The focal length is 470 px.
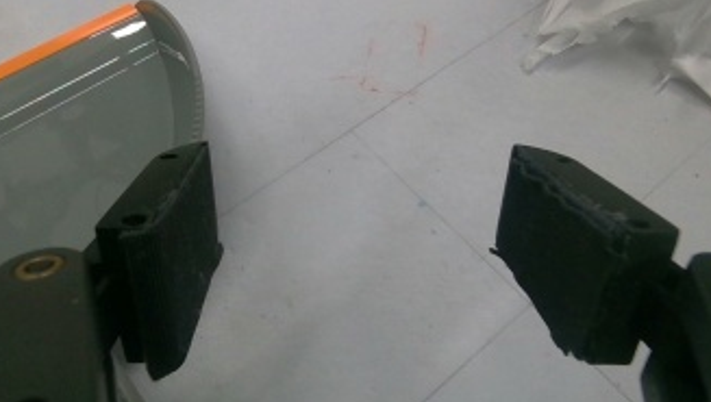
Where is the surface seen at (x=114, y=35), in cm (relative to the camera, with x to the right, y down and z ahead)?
(-11.0, -7.5, 21.2)

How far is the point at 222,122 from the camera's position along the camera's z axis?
193mm

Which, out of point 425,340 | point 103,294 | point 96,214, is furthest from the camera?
point 96,214

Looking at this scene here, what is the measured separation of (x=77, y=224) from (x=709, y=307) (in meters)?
0.182

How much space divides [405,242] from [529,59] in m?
0.105

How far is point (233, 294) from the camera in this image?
156 mm

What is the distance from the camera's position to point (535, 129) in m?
0.193

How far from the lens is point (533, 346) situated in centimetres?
14.9

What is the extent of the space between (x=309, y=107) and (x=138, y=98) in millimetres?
73

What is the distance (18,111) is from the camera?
0.192 meters

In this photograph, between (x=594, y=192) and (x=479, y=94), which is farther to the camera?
(x=479, y=94)

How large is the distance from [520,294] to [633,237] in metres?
0.088

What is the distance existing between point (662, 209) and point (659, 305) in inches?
4.65

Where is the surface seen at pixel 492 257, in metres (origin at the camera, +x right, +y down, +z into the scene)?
(0.047, 0.020, 0.165)

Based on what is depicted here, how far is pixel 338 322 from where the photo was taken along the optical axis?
152 mm

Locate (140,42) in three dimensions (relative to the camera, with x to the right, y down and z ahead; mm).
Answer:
(-98, -72, 211)

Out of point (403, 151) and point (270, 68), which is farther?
point (270, 68)

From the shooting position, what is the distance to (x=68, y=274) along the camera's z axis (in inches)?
2.78

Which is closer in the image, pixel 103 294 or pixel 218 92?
pixel 103 294

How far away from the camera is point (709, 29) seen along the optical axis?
0.192 m

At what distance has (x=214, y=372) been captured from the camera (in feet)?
0.470

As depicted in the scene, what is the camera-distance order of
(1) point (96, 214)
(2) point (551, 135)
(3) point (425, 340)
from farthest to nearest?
(2) point (551, 135) → (1) point (96, 214) → (3) point (425, 340)
